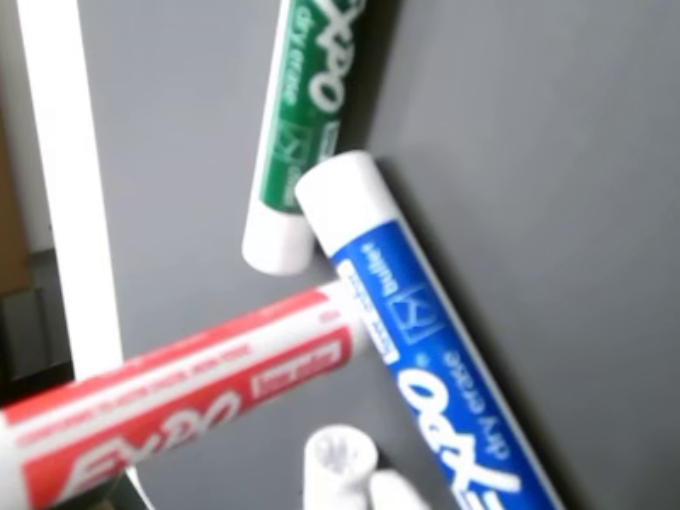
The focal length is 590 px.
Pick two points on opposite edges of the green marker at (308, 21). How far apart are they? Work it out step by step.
Physical span: about 1.5 cm
Edges: (279, 16), (359, 32)
Span in the image = sqrt((359 - 279)^2 + (32 - 16)^2) = 82 px
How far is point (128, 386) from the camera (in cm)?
9.2
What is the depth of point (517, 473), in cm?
9.6
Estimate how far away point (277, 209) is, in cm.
12.6
